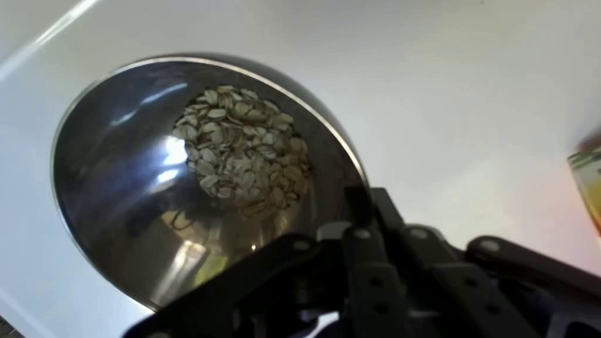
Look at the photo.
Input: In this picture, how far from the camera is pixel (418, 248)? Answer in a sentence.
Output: In camera coordinates, pixel (418, 248) has a depth of 4.8 in.
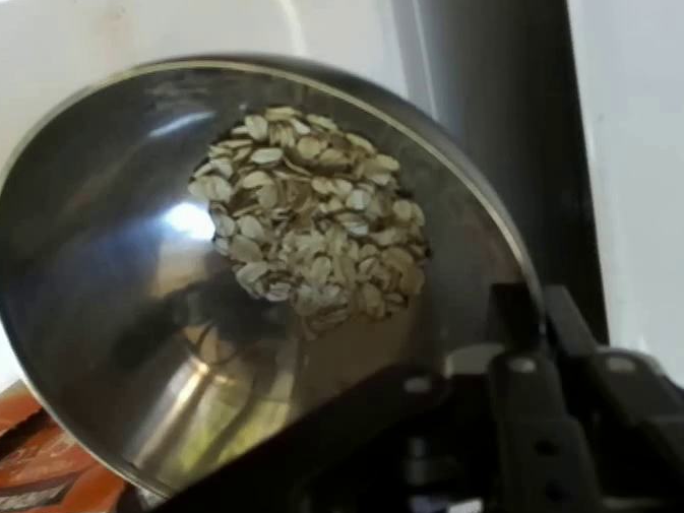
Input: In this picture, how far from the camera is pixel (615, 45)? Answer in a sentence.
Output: In camera coordinates, pixel (615, 45) has a depth of 10.1 in.
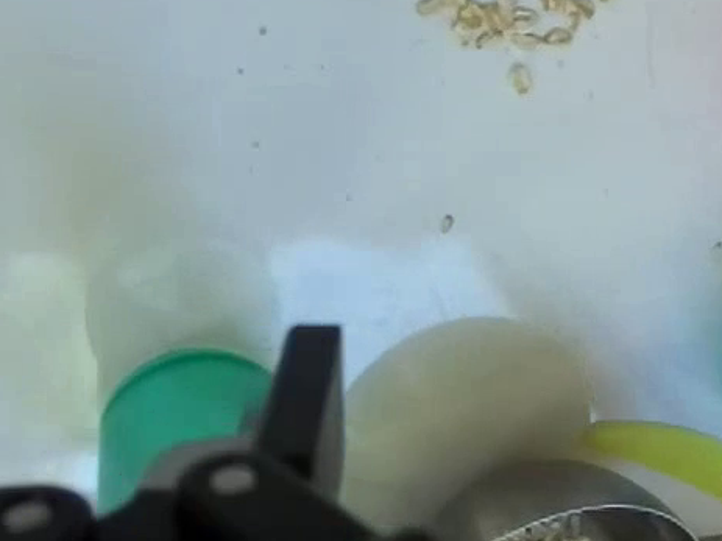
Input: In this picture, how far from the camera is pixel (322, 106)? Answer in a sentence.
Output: In camera coordinates, pixel (322, 106) has a depth of 14.2 in.
